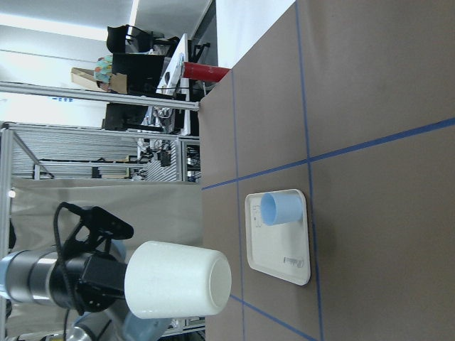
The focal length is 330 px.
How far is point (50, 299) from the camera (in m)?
0.406
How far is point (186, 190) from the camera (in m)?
2.023
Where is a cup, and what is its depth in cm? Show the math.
Pixel: (281, 206)
Opposite edges: (261, 209), (302, 205)
Apparent span = √((302 - 261)² + (209 - 205)²) = 41 px
Actual span ≈ 9.5 cm
Depth = focal length · actual span / apparent span = 330 · 9.5 / 41 = 76.5 cm
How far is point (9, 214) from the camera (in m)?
1.698
